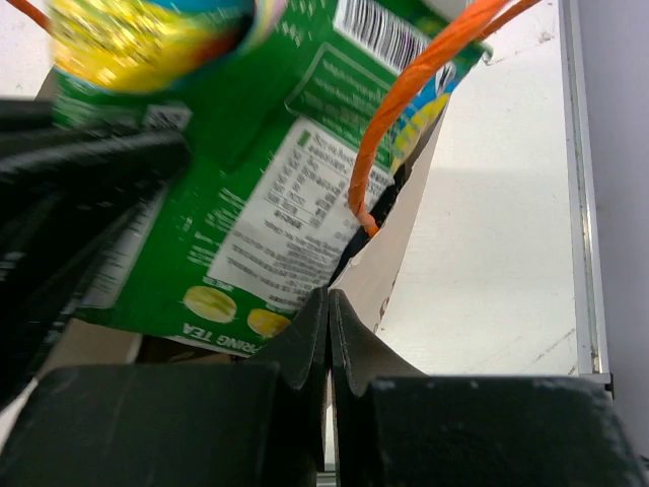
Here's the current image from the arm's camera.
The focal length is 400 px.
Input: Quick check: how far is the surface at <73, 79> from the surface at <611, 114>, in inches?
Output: It's about 20.1 in.
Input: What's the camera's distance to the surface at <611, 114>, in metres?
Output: That's 0.428 m.
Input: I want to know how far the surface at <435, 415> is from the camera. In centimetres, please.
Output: Around 3.2 cm.
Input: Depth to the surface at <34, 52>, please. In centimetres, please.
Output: 40.8 cm.
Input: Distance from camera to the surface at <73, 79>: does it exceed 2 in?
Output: Yes.
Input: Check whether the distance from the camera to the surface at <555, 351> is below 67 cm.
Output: Yes.
